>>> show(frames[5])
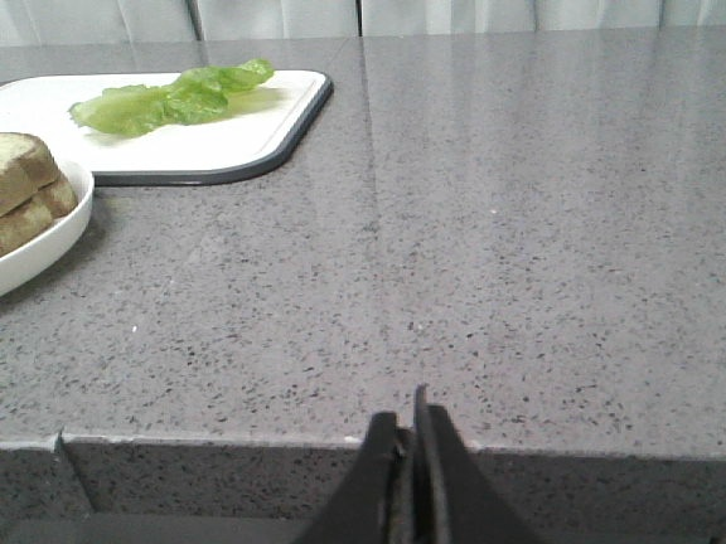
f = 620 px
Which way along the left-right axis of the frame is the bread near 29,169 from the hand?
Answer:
left
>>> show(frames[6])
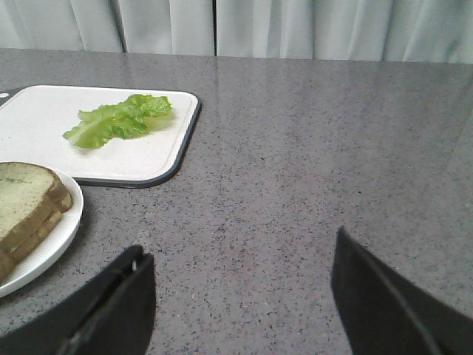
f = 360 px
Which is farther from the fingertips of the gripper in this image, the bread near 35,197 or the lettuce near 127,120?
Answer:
lettuce
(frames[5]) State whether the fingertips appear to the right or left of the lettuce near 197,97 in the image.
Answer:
right
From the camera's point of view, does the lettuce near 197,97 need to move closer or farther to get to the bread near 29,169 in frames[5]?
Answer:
closer
